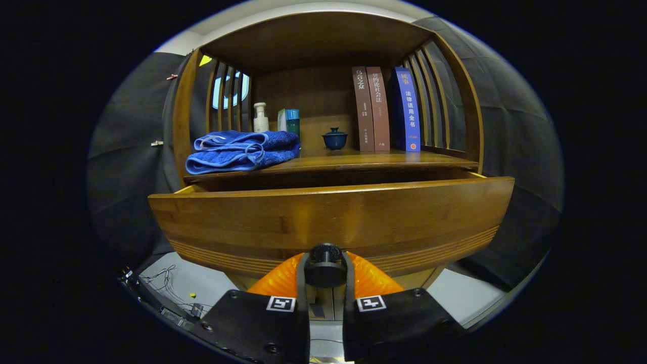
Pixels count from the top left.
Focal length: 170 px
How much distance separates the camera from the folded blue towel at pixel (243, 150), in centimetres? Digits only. 21.4
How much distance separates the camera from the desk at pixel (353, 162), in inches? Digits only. 8.9
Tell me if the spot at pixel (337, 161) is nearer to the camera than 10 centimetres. no
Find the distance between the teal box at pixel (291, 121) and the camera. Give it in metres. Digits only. 0.402
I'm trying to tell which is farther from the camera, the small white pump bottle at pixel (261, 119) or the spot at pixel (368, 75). small white pump bottle at pixel (261, 119)
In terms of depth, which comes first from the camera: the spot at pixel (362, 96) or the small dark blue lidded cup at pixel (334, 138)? spot at pixel (362, 96)
